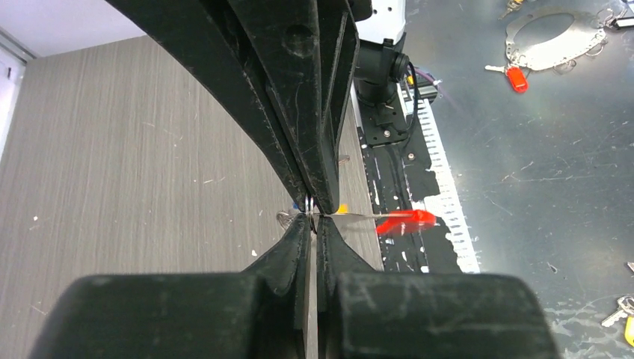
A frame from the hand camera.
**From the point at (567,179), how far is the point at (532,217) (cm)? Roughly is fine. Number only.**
8

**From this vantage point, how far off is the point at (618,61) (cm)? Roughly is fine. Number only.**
52

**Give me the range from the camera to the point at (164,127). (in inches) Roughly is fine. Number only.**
24

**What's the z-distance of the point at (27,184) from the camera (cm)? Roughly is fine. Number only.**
61

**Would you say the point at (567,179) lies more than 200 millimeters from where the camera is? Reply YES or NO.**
YES

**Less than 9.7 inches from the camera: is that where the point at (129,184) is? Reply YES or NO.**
NO

